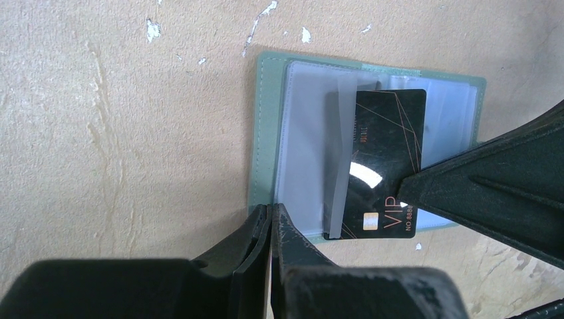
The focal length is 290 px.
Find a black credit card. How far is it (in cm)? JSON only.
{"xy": [378, 217], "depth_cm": 16.3}
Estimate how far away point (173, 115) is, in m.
0.129
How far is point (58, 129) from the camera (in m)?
0.115
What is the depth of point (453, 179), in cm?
14.3
